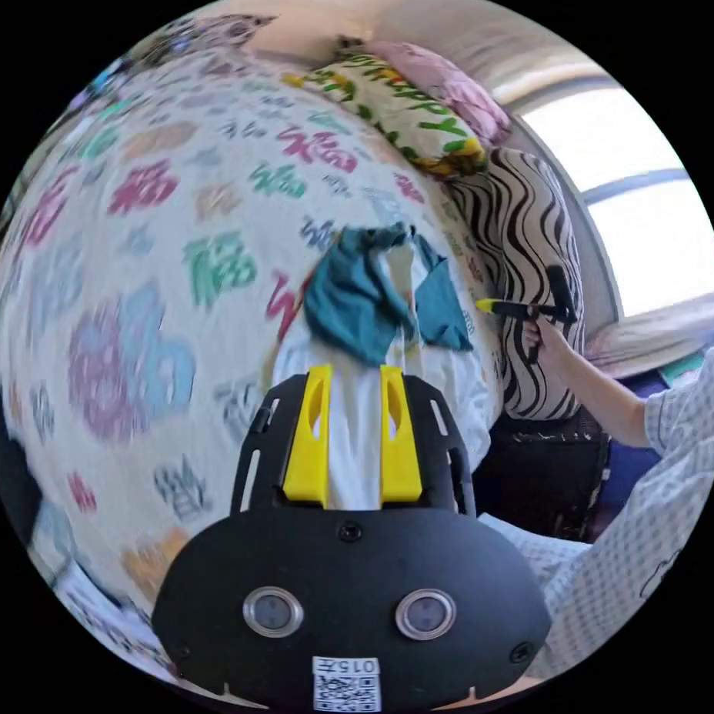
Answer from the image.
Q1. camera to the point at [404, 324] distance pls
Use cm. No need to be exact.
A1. approx. 36 centimeters

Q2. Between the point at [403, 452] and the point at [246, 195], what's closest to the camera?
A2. the point at [403, 452]

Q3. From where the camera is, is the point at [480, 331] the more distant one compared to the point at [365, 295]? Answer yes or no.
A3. yes

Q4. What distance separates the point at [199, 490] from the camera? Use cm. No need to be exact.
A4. approx. 19 centimeters

